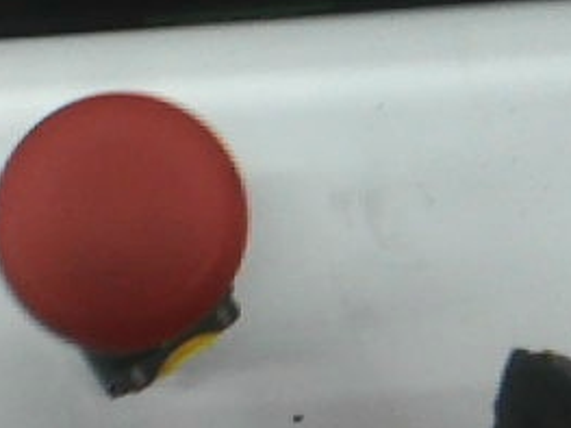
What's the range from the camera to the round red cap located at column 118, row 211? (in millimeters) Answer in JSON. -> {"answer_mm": 156}
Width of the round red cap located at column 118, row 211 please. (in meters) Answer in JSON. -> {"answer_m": 0.038}
